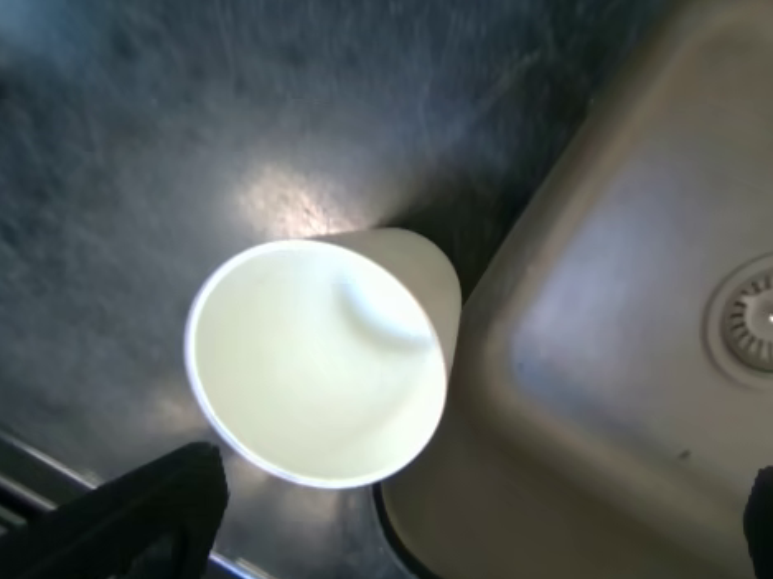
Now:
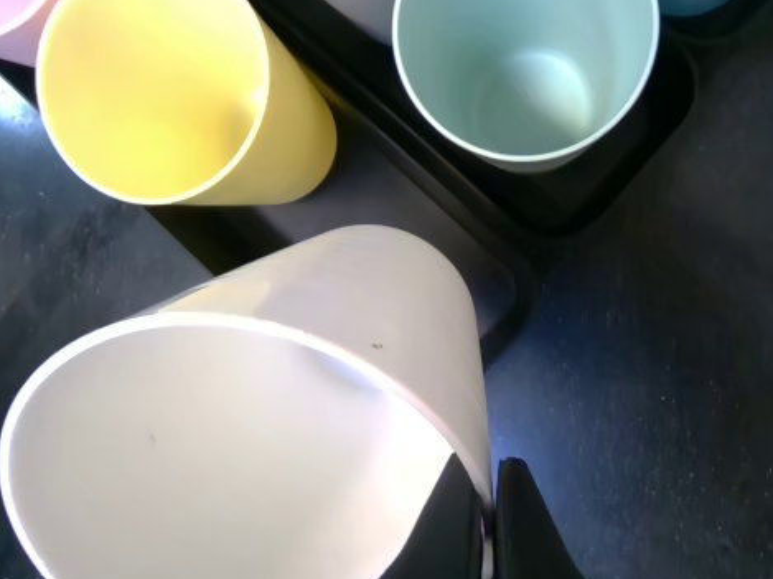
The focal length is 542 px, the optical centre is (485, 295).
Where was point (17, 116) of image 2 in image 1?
out of view
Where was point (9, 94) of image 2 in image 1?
out of view
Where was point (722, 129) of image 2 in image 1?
out of view
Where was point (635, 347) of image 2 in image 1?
out of view
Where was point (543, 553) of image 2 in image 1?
on the gripper
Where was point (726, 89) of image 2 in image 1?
out of view
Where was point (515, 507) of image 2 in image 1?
on the gripper
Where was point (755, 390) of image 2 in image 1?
out of view
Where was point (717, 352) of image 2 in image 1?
out of view
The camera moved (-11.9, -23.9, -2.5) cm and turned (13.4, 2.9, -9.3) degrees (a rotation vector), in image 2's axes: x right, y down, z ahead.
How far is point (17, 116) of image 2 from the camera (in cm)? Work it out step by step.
Match in image 1: out of view, so can't triangulate
Depth by eye ≈ 26.1 cm
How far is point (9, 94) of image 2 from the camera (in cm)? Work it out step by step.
Match in image 1: out of view, so can't triangulate
Depth by eye ≈ 26.1 cm
